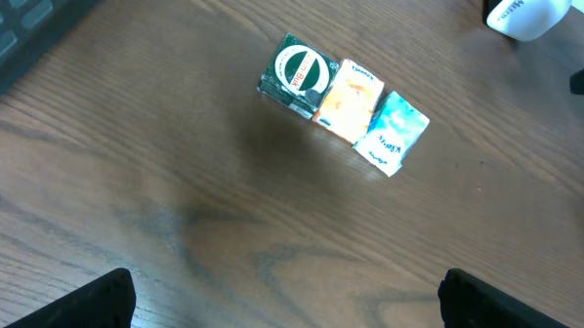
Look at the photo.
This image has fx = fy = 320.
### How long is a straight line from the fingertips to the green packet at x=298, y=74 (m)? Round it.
0.25 m

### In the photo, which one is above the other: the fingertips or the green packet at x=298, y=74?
the green packet at x=298, y=74

